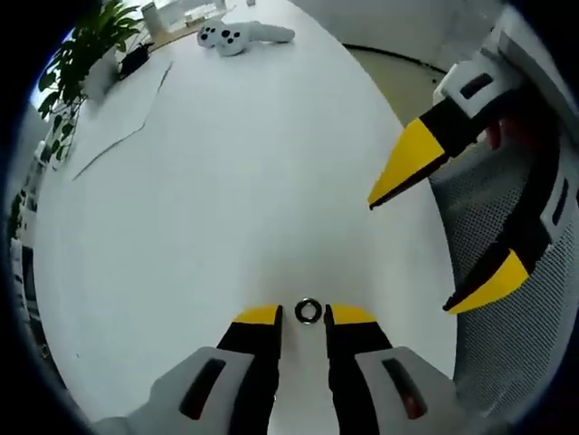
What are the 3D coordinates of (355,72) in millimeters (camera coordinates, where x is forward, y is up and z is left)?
(203, 211, -77)

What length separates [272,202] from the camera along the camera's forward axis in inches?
5.91

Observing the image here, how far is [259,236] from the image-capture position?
0.469 ft

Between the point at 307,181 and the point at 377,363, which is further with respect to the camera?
the point at 307,181

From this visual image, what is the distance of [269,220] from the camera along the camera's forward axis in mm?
146

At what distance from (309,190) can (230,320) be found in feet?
0.397

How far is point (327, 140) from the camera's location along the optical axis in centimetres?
16.7

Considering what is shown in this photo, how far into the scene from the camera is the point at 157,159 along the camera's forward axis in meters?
0.160

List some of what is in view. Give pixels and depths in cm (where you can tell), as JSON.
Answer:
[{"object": "plant", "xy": [86, 50]}, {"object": "washer", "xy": [308, 310], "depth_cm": 13.0}, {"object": "white table", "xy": [226, 181], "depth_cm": 15.4}, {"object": "white controller", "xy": [243, 34]}]

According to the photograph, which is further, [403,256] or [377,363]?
[403,256]

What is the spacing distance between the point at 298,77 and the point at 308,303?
0.249 metres

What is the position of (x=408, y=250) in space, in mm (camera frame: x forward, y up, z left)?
(143, -25, -91)

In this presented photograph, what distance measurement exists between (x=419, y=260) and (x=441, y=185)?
0.270 feet

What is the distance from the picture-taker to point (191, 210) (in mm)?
147

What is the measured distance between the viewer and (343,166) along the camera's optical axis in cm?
16.0

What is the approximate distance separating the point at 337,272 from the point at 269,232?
60 mm

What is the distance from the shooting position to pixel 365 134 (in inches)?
6.73
